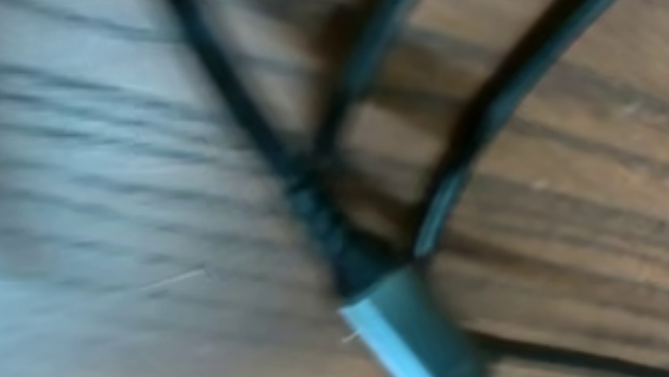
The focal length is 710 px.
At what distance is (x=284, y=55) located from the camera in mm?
94

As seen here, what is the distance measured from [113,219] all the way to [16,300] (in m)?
0.023

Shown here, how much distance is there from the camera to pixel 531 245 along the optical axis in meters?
0.127

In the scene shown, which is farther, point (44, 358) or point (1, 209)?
point (44, 358)

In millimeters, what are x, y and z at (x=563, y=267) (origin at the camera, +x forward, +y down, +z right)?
(133, 15, 44)

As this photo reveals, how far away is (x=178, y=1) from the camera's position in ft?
0.285

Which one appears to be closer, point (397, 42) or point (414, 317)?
point (397, 42)

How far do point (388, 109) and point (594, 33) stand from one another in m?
0.031

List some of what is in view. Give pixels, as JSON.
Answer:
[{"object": "grey plug", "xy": [421, 362]}]

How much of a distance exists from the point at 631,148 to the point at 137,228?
0.080 metres

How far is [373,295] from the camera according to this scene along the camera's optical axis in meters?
0.118

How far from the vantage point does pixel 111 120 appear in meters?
0.095

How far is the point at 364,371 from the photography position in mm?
141

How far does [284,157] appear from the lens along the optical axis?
104 millimetres

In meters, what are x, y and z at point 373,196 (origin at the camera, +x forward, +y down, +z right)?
(0.112, 0.001, 0.006)

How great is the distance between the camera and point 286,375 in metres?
0.137

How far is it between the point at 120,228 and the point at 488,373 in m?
0.086

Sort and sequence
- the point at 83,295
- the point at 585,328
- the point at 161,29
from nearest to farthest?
the point at 161,29 → the point at 83,295 → the point at 585,328
